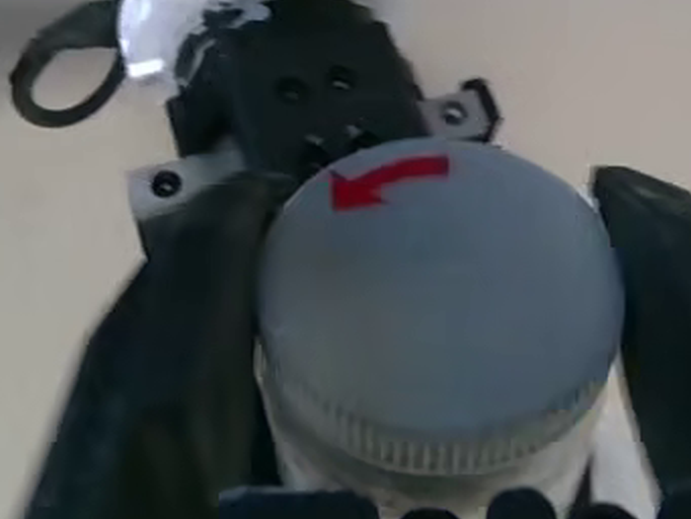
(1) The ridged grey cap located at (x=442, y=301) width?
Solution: 4.5cm
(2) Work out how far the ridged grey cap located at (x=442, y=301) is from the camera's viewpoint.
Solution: 9.8cm.
